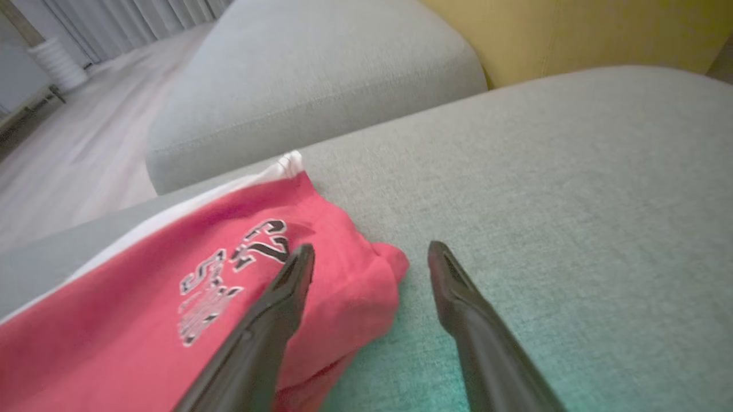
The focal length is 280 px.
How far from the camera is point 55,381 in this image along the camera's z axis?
11.5 cm

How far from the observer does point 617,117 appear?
19.4cm

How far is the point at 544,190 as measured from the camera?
0.159 m

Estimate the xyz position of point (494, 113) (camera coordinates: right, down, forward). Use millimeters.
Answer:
(103, -94, 227)

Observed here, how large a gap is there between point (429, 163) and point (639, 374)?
15.0cm

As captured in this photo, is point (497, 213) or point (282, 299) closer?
point (282, 299)

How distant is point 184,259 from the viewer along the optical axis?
144 millimetres

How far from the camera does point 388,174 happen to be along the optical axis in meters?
0.197

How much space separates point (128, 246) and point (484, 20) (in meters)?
0.514

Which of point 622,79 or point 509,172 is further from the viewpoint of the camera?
point 622,79

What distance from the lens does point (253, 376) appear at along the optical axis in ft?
0.207

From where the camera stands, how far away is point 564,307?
0.118 metres

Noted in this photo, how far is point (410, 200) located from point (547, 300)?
88 mm

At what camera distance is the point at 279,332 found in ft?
0.249

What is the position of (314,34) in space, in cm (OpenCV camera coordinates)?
(-8.9, -33.2, 47.5)

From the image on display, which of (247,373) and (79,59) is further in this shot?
(79,59)

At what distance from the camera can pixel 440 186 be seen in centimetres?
17.8

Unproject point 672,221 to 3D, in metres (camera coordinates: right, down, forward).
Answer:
(0.151, -0.004, 0.133)

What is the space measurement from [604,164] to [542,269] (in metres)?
0.090

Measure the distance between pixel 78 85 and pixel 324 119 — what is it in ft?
10.438

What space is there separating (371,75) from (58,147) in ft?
6.683

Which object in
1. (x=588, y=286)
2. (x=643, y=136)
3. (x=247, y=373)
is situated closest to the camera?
(x=247, y=373)

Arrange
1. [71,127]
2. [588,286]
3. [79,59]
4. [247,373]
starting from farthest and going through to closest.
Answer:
1. [79,59]
2. [71,127]
3. [588,286]
4. [247,373]
